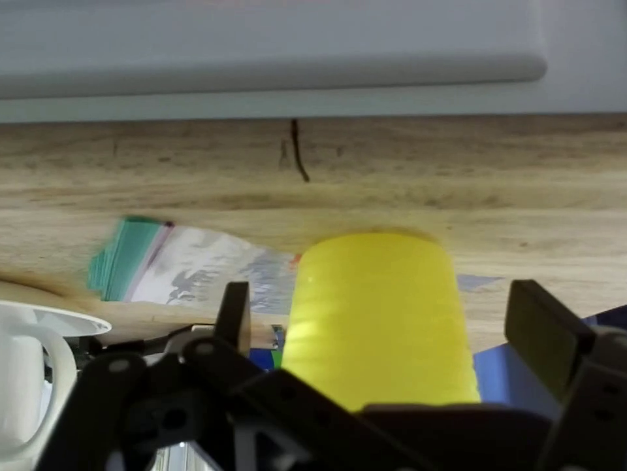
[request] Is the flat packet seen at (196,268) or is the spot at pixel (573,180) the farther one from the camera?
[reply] the flat packet seen at (196,268)
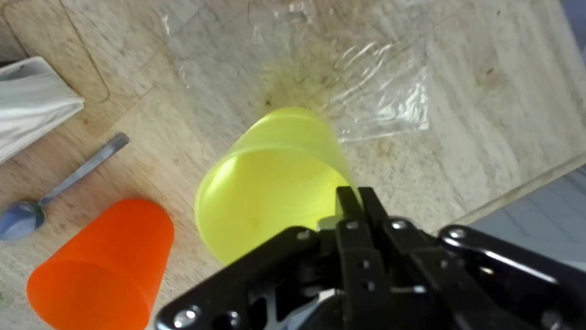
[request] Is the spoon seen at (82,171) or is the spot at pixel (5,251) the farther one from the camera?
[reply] the spot at pixel (5,251)
